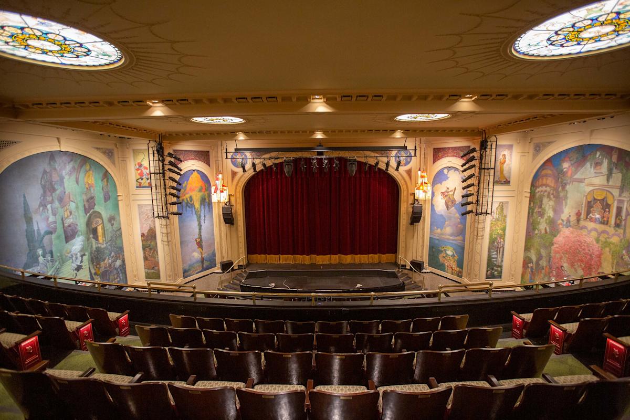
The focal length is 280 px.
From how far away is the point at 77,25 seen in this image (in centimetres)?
280

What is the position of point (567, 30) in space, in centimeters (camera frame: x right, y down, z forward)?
(285, -203, 321)

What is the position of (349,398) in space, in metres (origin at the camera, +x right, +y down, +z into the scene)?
(0.30, 1.61, 2.43)

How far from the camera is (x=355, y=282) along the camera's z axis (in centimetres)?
1082

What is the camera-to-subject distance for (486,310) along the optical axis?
5.25m

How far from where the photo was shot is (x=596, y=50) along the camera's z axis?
3688 millimetres

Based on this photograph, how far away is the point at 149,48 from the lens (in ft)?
11.0

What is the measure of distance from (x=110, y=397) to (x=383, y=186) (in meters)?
12.2

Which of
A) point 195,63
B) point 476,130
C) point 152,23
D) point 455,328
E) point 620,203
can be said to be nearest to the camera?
point 152,23

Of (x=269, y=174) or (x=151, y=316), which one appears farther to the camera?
(x=269, y=174)

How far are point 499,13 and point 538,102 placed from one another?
435 centimetres

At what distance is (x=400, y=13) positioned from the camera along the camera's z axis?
8.71 ft

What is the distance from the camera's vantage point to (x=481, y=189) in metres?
10.3

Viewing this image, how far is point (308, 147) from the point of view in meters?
11.3

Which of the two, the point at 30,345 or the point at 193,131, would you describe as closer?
the point at 30,345

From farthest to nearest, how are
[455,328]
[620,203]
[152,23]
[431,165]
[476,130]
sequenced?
[431,165]
[476,130]
[620,203]
[455,328]
[152,23]

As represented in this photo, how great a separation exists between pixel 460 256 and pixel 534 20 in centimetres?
985

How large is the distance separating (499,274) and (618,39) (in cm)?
901

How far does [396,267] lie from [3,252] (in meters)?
12.8

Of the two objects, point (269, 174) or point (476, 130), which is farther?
point (269, 174)

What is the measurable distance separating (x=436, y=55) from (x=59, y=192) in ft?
33.0

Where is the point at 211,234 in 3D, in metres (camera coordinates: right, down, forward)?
(-4.60, 1.09, 12.68)

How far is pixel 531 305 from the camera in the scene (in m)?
5.30
